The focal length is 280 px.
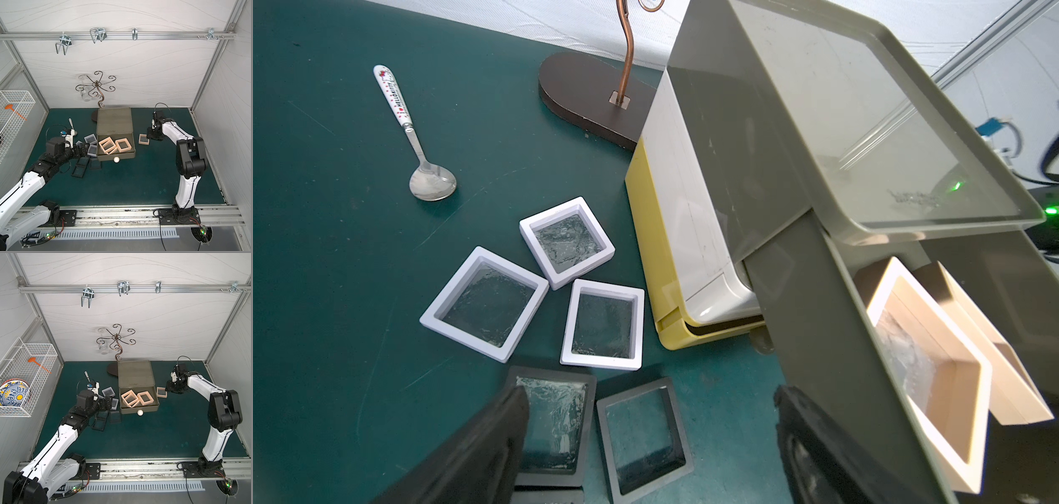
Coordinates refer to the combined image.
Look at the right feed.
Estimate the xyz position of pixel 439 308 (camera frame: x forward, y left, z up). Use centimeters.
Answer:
(22.0, 16.6, -4.6)

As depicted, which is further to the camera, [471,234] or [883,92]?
[471,234]

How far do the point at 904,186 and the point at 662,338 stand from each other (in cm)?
21.0

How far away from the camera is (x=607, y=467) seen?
0.682ft

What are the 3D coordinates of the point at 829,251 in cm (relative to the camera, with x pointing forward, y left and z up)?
(12.1, -7.6, -0.2)

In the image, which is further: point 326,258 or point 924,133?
point 326,258

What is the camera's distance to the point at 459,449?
0.230 feet

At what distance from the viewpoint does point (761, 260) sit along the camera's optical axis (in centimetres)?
15.7

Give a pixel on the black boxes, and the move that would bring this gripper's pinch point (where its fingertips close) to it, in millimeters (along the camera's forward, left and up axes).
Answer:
(643, 441), offset (141, 8, -103)

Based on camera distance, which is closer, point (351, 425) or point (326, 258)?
point (351, 425)

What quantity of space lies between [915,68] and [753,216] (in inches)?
8.37

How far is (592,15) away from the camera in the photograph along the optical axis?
0.414 m

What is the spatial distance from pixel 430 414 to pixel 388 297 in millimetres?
92

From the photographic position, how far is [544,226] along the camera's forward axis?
280 mm

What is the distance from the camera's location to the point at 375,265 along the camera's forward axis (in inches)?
8.94

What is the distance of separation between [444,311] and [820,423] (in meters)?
0.259

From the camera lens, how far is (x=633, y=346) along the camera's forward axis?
0.844 feet

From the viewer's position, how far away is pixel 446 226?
0.258 meters
